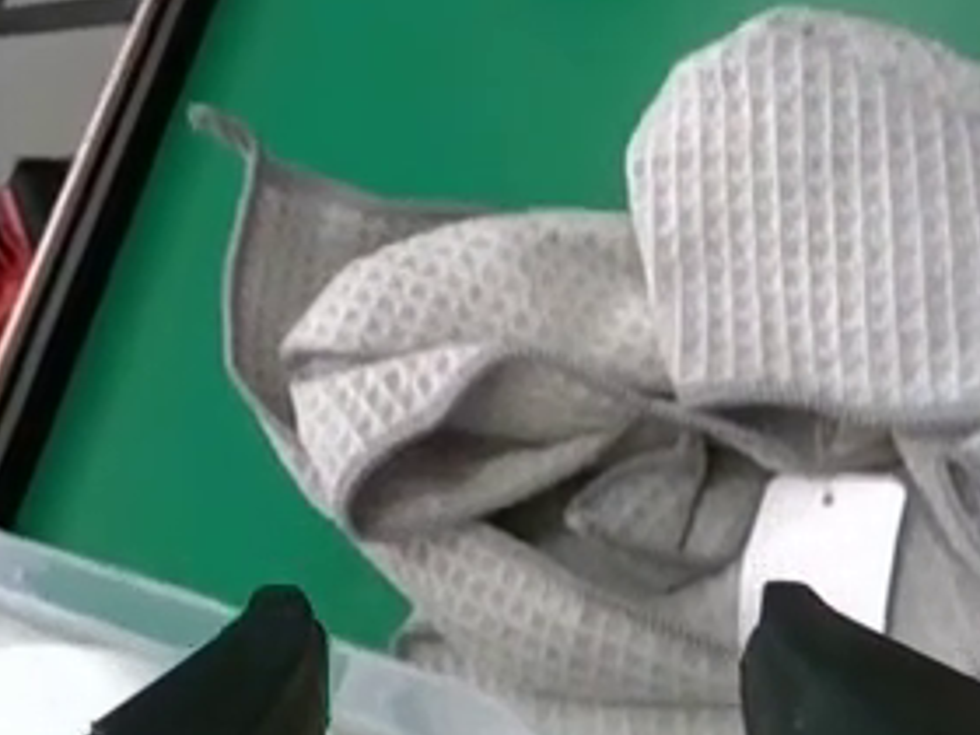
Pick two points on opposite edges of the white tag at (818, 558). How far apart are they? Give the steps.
True span ≈ 3.6 cm
Edge pixels: (743, 558), (894, 558)
Span in pixels = 894 - 743 = 151 px
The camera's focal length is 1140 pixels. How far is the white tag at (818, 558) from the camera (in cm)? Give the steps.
Distance from the camera = focal length · true span / span in pixels = 1140 · 3.6 / 151 = 27.2 cm
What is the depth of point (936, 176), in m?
0.28
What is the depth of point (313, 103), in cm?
46.0
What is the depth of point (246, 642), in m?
0.09
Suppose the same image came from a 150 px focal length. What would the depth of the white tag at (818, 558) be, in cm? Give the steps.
Distance from the camera = focal length · true span / span in pixels = 150 · 3.6 / 151 = 3.6 cm
